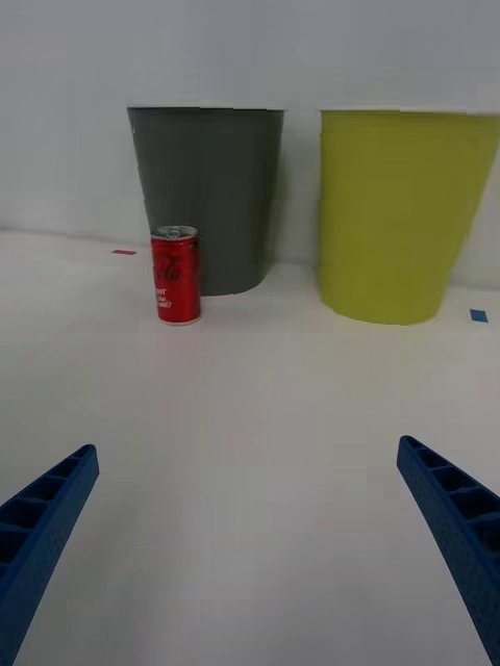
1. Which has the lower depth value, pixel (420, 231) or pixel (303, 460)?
Closer: pixel (303, 460)
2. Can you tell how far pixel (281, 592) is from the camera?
Depth: 21.3 centimetres.
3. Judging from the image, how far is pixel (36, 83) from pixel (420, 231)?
I get 66.2 centimetres.
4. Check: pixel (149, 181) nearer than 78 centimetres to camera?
Yes.
